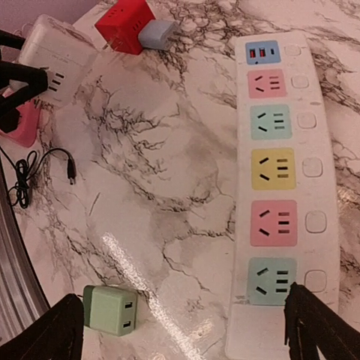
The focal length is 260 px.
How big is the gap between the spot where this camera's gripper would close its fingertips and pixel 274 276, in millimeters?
96

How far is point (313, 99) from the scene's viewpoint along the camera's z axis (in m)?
0.195

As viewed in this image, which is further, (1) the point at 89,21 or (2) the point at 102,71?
(1) the point at 89,21

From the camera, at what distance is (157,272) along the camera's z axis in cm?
22.3

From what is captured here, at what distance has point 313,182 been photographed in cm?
17.5

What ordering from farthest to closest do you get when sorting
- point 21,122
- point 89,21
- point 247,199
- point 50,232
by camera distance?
1. point 89,21
2. point 21,122
3. point 50,232
4. point 247,199

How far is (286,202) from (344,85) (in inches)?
5.98

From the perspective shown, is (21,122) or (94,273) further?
(21,122)

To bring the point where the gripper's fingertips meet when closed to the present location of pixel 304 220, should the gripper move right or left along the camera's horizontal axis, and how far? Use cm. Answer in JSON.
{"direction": "right", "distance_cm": 8.7}

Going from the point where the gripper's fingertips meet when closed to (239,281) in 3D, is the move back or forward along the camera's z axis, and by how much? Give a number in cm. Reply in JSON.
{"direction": "forward", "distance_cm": 7.6}

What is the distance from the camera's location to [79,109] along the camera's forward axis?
0.339 meters

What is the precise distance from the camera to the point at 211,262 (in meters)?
0.210

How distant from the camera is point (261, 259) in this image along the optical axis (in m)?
0.169

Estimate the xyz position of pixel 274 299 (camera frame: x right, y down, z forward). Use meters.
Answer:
(0.065, 0.082, 0.157)

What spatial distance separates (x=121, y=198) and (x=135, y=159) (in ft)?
0.141

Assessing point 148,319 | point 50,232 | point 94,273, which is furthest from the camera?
point 50,232

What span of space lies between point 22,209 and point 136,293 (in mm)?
210

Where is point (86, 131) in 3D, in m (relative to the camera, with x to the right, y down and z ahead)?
(-0.120, -0.062, 0.315)

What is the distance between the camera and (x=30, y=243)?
0.288 metres

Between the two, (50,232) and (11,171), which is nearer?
(50,232)

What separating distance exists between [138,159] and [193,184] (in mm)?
69

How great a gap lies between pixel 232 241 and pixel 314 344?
14.2cm

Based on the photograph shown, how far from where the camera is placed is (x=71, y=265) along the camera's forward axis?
0.256 metres

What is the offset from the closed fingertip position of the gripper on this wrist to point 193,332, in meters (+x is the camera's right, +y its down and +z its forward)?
(0.011, 0.078, 0.100)

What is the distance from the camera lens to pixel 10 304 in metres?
0.269

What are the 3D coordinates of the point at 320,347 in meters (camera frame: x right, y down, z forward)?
(0.044, 0.053, 0.061)

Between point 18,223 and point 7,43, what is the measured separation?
23.5 centimetres
